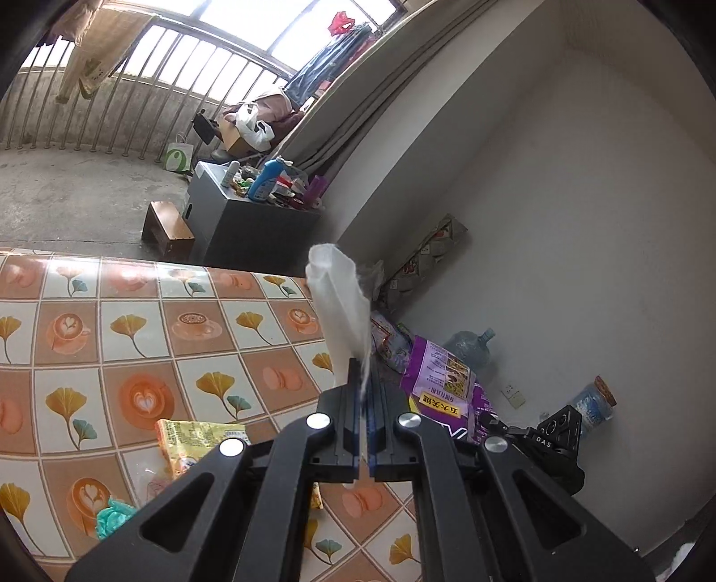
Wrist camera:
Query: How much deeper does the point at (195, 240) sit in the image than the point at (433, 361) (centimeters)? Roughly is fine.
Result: 63 cm
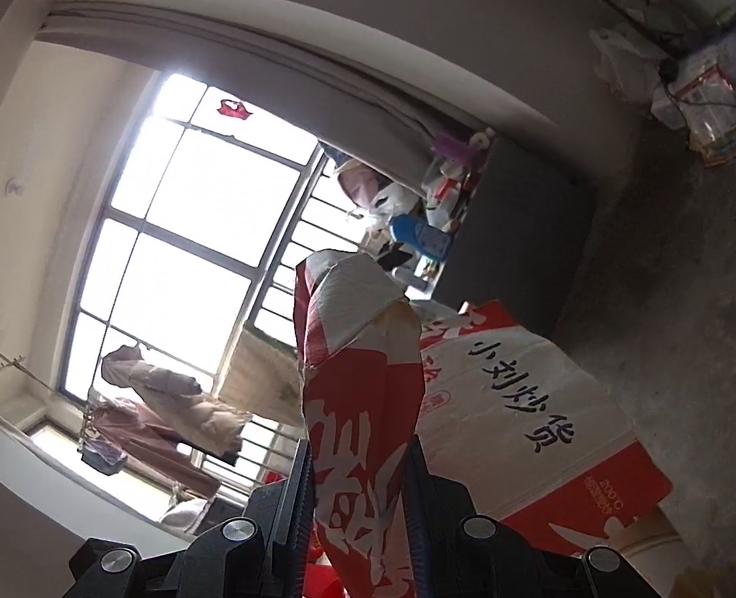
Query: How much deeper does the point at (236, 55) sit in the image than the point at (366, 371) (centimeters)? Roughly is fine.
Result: 119 cm
